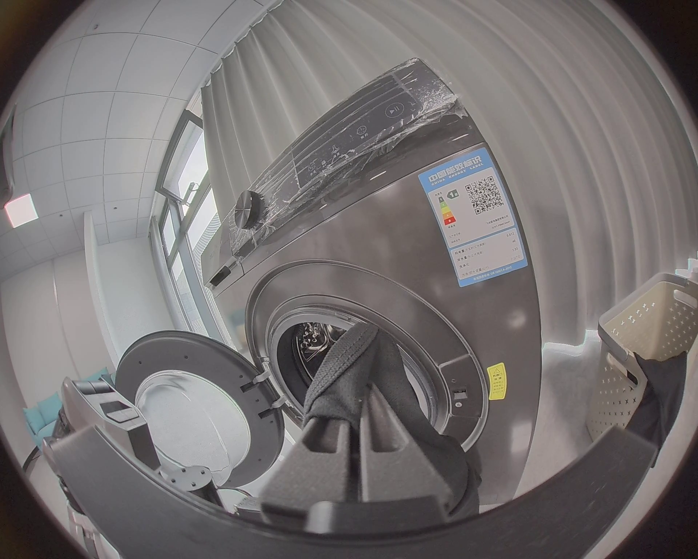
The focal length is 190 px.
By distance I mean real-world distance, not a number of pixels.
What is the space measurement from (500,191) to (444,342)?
6.03 inches

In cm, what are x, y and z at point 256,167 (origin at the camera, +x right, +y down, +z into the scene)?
(-50.7, -60.6, 87.1)

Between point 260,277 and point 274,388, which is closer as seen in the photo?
point 260,277

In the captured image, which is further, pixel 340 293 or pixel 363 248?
pixel 340 293

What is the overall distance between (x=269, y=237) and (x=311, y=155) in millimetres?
125

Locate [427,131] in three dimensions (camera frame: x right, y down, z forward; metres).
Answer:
(0.067, -0.127, 0.129)

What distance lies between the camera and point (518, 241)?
122mm

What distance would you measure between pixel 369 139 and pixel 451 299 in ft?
0.546

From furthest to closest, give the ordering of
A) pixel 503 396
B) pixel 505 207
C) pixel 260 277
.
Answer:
pixel 260 277
pixel 503 396
pixel 505 207

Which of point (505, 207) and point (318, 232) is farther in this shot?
point (318, 232)

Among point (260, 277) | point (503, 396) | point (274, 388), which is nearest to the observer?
point (503, 396)

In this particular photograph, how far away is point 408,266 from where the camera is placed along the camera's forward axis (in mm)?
175

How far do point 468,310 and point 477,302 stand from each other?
11 millimetres

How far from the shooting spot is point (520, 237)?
0.121 meters

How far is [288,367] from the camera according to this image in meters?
0.389

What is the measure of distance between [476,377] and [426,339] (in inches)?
3.03

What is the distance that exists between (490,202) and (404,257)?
9.0 centimetres

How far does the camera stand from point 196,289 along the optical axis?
7.366 feet

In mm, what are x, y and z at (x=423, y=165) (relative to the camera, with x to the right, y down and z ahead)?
(64, -99, 143)

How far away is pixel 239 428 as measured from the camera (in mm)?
330

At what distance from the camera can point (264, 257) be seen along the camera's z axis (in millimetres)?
271

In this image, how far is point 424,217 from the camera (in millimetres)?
155

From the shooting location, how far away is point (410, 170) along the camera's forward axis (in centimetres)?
14.9
